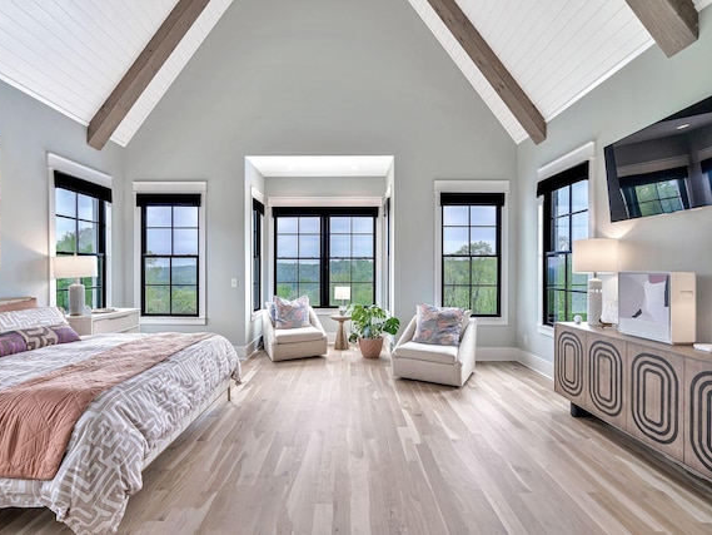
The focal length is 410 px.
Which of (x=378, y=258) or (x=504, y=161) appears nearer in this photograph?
(x=504, y=161)

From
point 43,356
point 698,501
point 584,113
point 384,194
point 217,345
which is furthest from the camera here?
point 384,194

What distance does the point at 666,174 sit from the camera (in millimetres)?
2988

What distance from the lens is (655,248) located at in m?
3.24

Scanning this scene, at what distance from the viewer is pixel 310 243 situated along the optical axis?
6887 millimetres

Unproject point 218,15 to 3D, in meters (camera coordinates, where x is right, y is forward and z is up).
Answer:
(-1.74, 5.09, 3.17)

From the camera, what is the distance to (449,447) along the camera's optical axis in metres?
2.90

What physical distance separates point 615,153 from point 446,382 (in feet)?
8.62

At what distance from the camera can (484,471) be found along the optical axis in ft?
8.46

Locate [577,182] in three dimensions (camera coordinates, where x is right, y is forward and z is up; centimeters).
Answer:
(224, 423, 86)

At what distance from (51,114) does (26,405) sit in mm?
3483

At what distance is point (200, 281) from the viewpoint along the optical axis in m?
5.47

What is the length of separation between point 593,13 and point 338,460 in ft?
13.1

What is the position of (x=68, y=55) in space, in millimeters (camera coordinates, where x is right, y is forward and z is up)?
(-2739, 3792, 2011)

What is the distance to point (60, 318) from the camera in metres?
3.47

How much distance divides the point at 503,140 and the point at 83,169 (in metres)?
5.20

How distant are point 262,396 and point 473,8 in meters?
4.61

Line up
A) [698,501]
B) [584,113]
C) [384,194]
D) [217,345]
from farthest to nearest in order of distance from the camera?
[384,194]
[584,113]
[217,345]
[698,501]

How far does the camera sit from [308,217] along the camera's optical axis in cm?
688

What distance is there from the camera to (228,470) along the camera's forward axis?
2.53 metres

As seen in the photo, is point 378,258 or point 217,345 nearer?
point 217,345

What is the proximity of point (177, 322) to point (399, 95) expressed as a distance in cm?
427

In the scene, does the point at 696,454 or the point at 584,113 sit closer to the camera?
the point at 696,454
